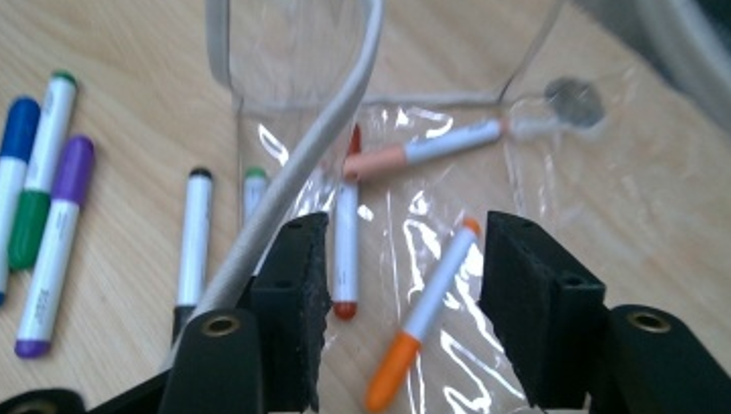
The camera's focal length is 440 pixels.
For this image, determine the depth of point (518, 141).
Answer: 33.6 cm or so.
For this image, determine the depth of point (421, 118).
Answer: 33.2 cm or so.
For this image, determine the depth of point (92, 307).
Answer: 25.6 cm or so.
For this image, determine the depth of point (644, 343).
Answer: 6.2 cm or so.
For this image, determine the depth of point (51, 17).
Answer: 32.6 cm or so.
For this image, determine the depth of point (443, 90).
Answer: 34.5 cm or so.
